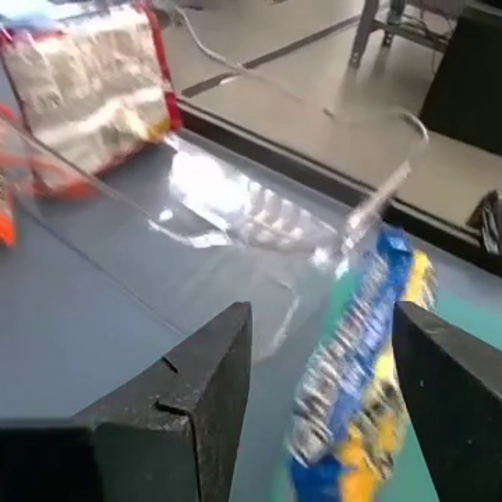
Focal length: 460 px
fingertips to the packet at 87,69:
0.26 meters.
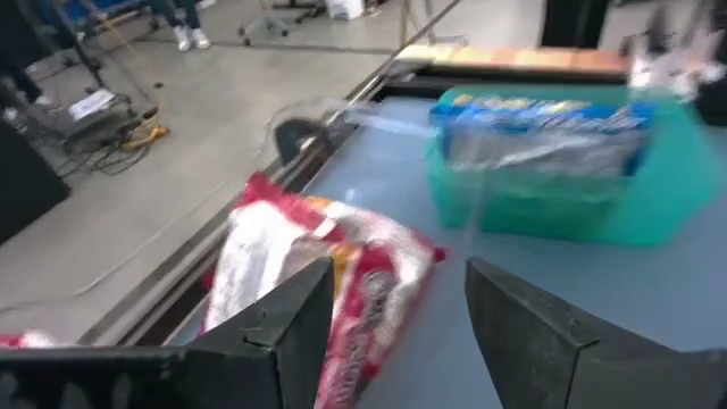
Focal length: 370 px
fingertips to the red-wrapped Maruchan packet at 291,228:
0.09 meters.
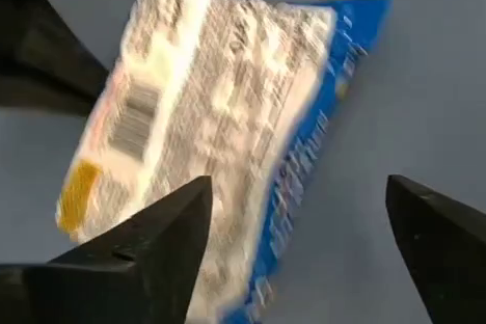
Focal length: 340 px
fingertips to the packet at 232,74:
0.05 meters.
